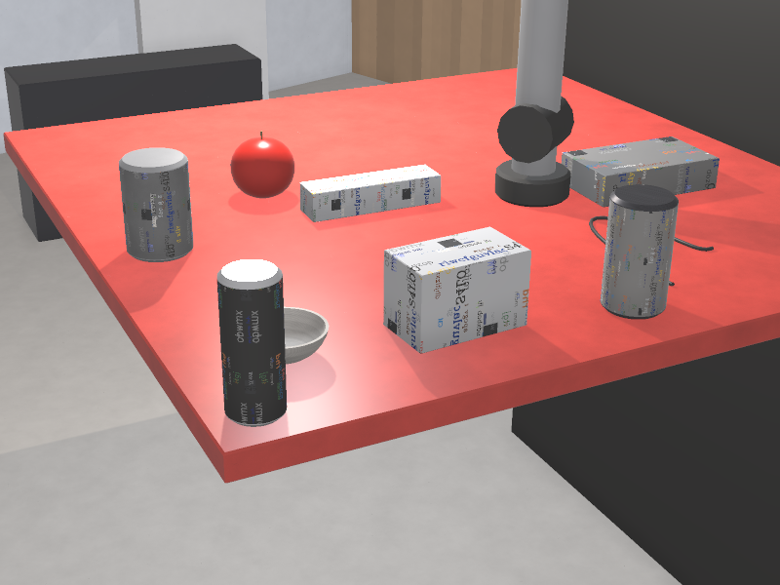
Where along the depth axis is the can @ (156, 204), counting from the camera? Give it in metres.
1.27 metres
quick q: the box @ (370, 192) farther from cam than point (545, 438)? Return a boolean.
false
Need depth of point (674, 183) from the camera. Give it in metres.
1.50 metres
